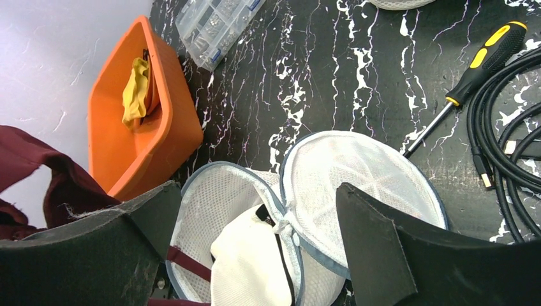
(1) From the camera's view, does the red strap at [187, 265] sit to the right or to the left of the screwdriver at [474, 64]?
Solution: Left.
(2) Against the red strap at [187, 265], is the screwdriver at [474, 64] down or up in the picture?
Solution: Up.
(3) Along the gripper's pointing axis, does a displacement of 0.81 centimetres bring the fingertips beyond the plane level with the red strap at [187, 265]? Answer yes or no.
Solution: No.
